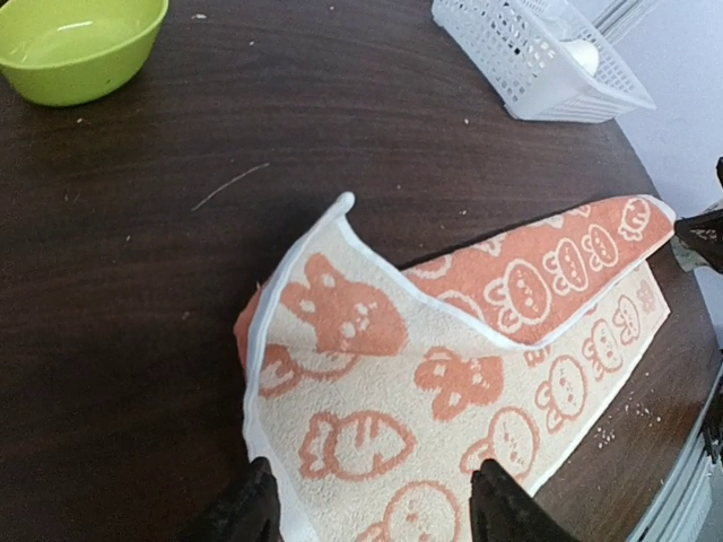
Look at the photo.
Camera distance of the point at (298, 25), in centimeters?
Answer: roughly 27.9 centimeters
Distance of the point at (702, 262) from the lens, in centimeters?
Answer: roughly 45.6 centimeters
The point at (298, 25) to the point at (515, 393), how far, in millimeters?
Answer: roughly 342 millimeters
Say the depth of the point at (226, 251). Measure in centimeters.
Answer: roughly 18.3 centimeters
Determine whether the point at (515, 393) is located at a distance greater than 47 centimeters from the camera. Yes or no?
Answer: no
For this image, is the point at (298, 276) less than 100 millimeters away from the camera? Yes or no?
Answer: no
